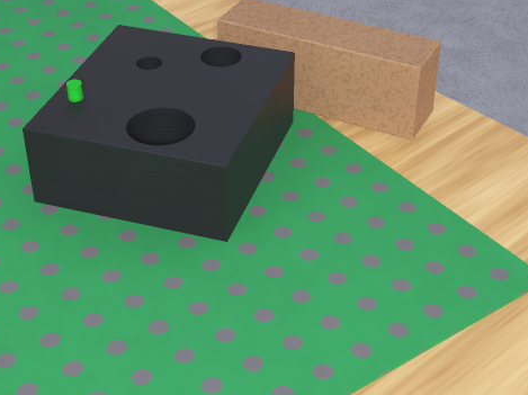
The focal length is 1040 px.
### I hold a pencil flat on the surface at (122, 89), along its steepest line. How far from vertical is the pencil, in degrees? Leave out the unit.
90

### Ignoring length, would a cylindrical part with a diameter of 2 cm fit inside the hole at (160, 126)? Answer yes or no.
yes

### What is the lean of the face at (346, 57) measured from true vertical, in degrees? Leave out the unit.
1

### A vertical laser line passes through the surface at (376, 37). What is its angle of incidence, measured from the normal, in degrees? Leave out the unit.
0

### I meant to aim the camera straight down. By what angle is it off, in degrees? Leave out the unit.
53

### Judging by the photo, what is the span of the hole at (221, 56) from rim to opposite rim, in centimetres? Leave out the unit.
2

